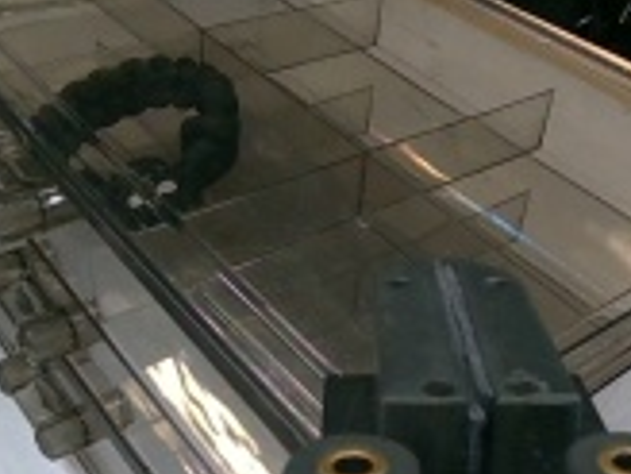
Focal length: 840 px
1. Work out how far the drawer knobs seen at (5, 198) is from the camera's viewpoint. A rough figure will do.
18 cm
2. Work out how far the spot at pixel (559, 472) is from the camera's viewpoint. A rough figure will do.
7 cm
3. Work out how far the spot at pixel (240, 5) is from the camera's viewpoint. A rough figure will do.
31 cm
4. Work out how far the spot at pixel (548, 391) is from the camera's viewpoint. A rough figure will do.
8 cm
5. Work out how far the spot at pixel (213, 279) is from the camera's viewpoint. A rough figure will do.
11 cm
